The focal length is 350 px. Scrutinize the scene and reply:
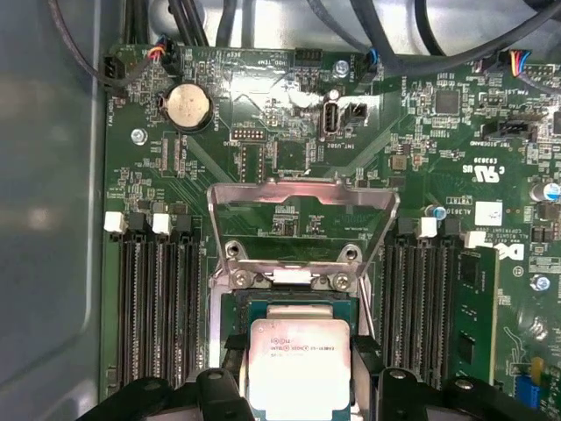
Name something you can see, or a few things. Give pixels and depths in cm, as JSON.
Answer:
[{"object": "small flat square silver-grey cpu", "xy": [298, 365], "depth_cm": 14.3}]

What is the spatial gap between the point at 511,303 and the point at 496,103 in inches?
3.87

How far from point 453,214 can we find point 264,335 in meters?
0.107

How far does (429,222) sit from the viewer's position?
0.150m

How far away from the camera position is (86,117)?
0.154 metres

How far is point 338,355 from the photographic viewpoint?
144 mm

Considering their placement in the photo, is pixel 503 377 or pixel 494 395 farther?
pixel 503 377

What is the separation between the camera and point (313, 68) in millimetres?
167

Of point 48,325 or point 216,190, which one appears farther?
point 216,190

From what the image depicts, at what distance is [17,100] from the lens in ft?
0.371

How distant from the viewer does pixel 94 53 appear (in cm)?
15.7

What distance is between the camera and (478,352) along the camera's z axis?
0.143 metres

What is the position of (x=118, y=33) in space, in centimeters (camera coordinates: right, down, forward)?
(-8.2, -9.2, 17.5)

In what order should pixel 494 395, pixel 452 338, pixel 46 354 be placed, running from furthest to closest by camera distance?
1. pixel 452 338
2. pixel 46 354
3. pixel 494 395

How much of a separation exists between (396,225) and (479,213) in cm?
4.8

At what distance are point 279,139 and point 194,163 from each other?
0.140ft

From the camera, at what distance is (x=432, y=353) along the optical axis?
16.6 cm

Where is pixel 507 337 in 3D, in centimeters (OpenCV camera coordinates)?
(11.3, 6.1, 17.0)
